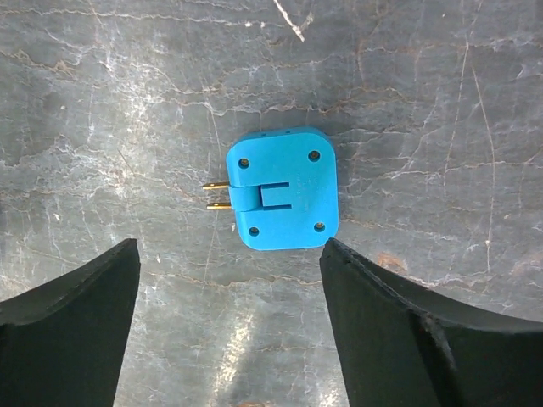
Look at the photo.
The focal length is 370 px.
Distance of the spot at pixel (449, 59) relative to the spot at pixel (389, 305)? (in meters) Round it. distance from the spot at pixel (389, 305) to the spot at pixel (449, 59) is roughly 0.14 m
Along the viewing direction, how far away is the spot at pixel (227, 187)? (in meters) Round it. The spot at pixel (227, 187) has a depth from the camera of 0.21 m.
How far does the spot at pixel (389, 305) lie from the point of view of this shot? (in meters) Round it. The depth of the spot at pixel (389, 305) is 0.09 m.
Between the spot at pixel (449, 59) and the spot at pixel (528, 241), which is nearer the lens? Weighing the spot at pixel (528, 241) against the spot at pixel (449, 59) for camera distance, the nearer is the spot at pixel (449, 59).
